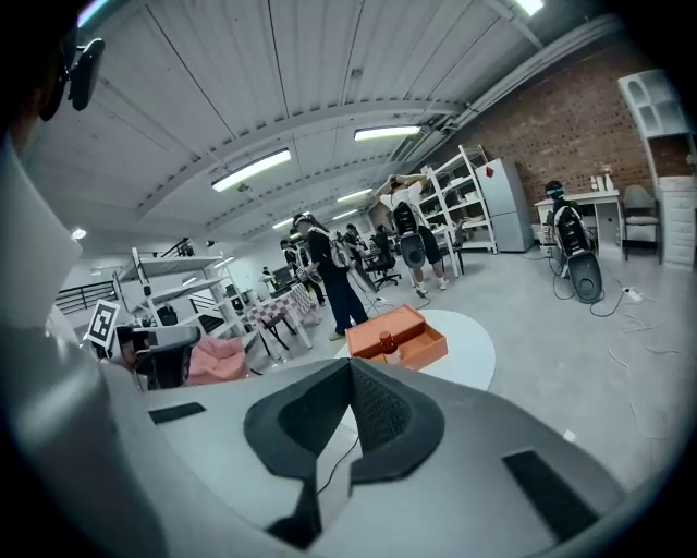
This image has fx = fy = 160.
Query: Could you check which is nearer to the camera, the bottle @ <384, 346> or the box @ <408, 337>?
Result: The bottle.
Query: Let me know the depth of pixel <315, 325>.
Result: 9.3 ft.
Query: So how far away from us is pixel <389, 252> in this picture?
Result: 10.4 ft.
